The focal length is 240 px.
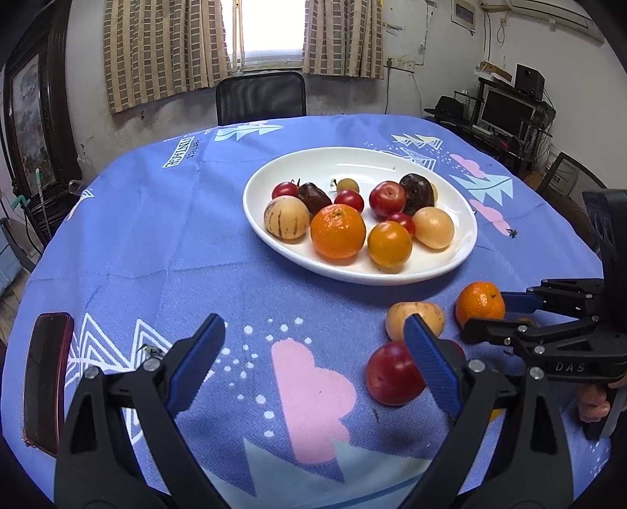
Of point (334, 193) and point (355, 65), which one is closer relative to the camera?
point (334, 193)

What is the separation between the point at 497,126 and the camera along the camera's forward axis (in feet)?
3.806

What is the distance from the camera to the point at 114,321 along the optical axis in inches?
5.82

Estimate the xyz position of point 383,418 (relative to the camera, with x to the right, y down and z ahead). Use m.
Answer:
(0.043, 0.106, 0.117)

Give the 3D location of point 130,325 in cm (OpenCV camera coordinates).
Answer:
(-15.3, 6.4, 15.0)

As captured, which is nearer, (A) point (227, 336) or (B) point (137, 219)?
(A) point (227, 336)

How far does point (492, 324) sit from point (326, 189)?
241 millimetres

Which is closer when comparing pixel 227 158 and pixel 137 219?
pixel 137 219

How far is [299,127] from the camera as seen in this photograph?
1.659 feet

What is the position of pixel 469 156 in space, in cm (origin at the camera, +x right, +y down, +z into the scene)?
(35.1, -20.8, 42.9)

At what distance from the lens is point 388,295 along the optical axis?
0.188 m

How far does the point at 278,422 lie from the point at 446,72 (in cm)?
196.1

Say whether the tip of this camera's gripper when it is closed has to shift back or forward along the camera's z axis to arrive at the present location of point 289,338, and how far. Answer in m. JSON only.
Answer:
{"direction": "forward", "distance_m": 0.032}

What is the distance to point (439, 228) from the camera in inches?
8.06

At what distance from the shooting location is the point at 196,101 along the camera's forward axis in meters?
1.005

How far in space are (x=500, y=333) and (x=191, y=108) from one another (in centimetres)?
145.0

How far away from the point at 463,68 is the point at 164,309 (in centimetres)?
207.2

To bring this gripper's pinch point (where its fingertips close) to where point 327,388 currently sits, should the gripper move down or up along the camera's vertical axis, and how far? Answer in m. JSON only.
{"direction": "down", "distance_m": 0.054}

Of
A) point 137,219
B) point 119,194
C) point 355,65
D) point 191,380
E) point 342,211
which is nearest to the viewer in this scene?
point 191,380

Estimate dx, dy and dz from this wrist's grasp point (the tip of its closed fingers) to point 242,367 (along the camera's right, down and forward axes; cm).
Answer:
(-4.7, 4.5, 1.3)

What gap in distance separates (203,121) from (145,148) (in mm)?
785

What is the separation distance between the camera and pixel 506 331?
0.115 metres

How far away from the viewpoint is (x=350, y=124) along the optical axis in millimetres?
530

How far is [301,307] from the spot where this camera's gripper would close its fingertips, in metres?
0.050

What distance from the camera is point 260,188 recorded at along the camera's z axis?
0.262 metres

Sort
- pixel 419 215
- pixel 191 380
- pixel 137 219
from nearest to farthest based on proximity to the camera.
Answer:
pixel 191 380 → pixel 419 215 → pixel 137 219

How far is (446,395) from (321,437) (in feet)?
0.284
